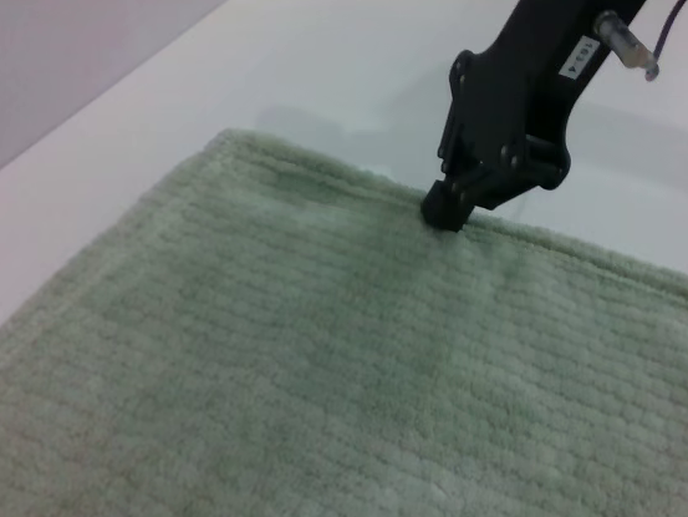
**Question:** Where along the depth axis is the wall at 44,50, counting from the camera in cm?
**Answer:** 39.9 centimeters

**Question:** What depth would a depth sensor at the camera report for pixel 473,69 in cm?
**Answer:** 31.4 centimeters

**Question:** Which of these two is further from the camera: pixel 570,426, pixel 353,249?
**Answer:** Pixel 353,249

**Question:** Guess how far pixel 71,346 is from the lens. (Unit: cm)
**Answer:** 31.3 centimeters

